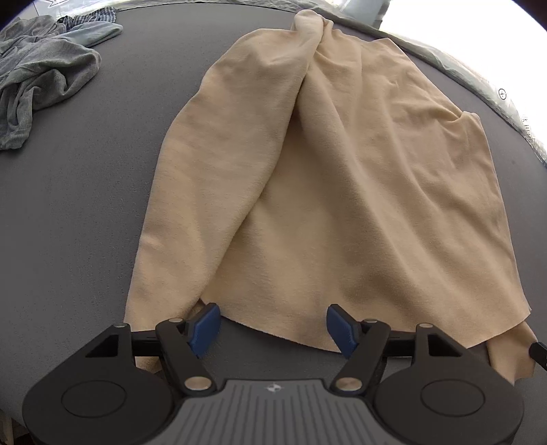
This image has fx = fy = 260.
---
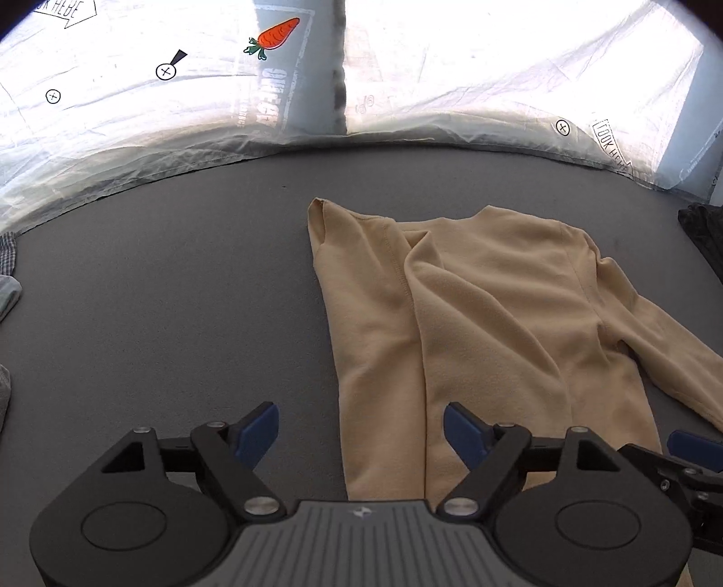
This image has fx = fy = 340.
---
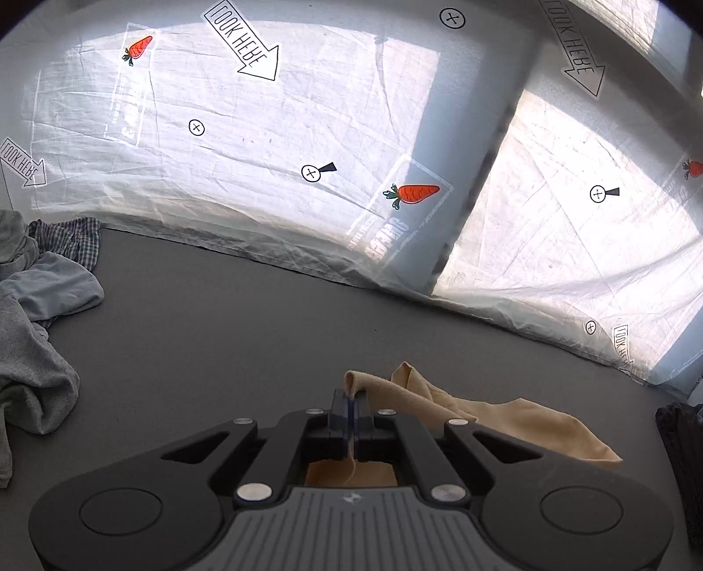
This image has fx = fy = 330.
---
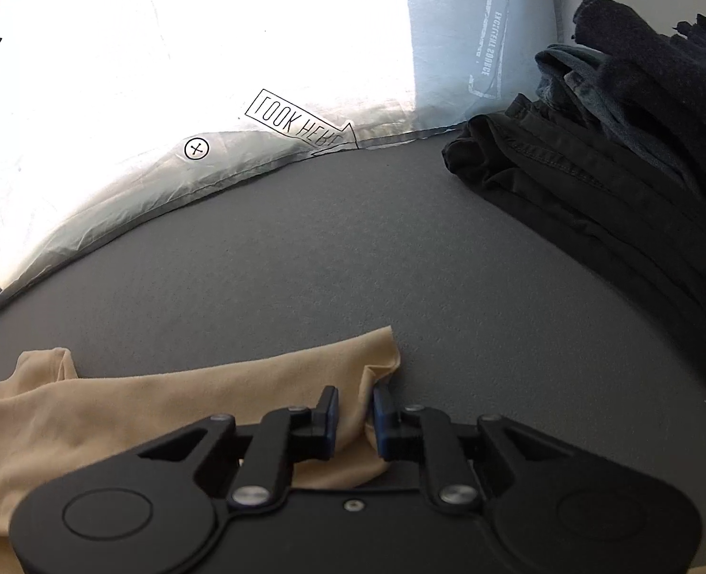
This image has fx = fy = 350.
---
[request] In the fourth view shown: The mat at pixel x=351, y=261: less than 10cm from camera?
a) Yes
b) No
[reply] b
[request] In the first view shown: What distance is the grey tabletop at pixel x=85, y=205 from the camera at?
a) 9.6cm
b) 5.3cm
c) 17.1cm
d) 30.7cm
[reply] c
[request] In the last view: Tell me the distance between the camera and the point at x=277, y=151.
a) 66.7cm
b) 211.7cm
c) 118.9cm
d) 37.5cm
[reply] d
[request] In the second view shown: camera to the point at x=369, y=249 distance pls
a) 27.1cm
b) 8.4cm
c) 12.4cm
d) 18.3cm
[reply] a
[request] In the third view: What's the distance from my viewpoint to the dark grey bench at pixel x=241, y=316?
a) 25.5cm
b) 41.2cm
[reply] b
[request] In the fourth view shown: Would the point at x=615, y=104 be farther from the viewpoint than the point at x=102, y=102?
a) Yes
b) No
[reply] b
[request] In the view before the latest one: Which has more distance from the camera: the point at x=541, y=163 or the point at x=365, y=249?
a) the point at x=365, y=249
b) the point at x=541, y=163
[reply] a
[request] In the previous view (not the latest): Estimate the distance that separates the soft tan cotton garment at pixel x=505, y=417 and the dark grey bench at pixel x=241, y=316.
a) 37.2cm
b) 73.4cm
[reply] a
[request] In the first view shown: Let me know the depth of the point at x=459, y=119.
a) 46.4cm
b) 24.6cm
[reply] b
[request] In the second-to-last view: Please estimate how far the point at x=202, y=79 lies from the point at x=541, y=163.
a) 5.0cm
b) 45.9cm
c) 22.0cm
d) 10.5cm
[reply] b
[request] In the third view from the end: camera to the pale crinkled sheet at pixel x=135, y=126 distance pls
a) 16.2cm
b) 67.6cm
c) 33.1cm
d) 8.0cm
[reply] c
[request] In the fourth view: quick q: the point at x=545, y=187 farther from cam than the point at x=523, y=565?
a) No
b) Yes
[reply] b
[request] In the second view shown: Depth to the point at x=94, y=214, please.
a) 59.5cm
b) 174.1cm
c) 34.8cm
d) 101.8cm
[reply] c
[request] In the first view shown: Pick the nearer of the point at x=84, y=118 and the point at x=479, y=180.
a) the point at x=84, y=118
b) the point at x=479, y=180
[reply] a
